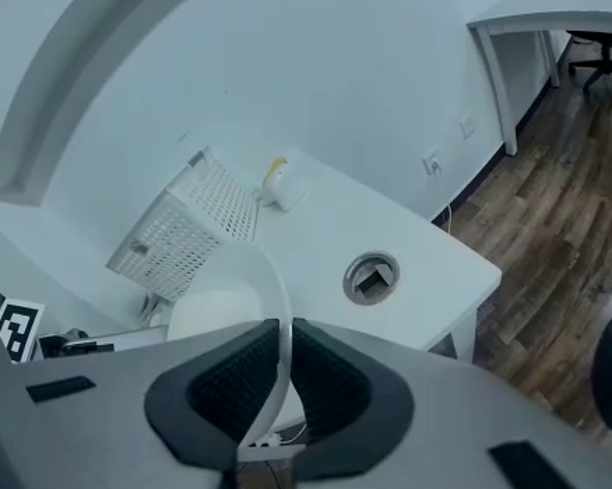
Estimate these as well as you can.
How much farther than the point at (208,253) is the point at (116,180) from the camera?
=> 0.086 meters.
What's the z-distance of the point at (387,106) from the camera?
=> 0.594 meters.
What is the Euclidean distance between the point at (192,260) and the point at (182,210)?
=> 0.129 meters.
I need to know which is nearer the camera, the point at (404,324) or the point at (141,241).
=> The point at (404,324).
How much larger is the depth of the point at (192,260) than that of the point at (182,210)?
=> 0.087 meters.
